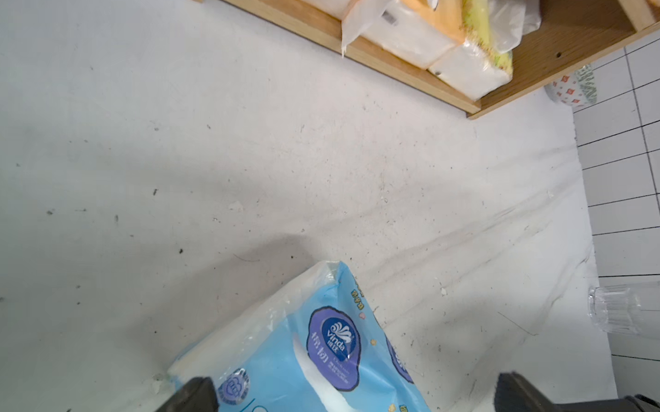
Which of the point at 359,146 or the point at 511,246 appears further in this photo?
the point at 511,246

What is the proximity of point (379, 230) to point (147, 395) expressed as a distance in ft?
0.58

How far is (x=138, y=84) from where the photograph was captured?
0.17m

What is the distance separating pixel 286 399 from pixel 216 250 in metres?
0.08

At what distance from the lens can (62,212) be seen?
0.475 ft

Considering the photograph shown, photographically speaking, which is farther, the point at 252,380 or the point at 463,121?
the point at 463,121

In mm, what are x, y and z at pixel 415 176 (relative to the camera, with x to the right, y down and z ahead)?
(83, -26, 293)

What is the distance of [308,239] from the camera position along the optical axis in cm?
21.4

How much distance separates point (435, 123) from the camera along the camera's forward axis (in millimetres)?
328

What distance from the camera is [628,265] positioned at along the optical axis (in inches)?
22.65

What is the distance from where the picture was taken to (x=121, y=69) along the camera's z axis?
0.17 metres

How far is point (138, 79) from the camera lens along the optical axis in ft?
0.57

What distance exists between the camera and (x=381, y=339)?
170 mm

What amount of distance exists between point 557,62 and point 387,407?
332mm

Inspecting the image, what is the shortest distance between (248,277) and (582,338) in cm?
53.9

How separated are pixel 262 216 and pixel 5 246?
11.2 cm

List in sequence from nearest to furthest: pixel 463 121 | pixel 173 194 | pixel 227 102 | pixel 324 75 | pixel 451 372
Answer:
pixel 173 194 < pixel 227 102 < pixel 324 75 < pixel 451 372 < pixel 463 121

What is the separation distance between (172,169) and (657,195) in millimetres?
808

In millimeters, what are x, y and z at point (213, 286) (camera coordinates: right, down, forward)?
(-64, 42, 175)

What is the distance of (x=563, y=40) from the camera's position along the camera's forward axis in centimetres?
29.3

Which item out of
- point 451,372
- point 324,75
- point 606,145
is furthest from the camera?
point 606,145

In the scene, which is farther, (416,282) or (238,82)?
(416,282)

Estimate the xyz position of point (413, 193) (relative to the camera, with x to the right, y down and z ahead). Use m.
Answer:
(0.079, -0.010, 0.288)
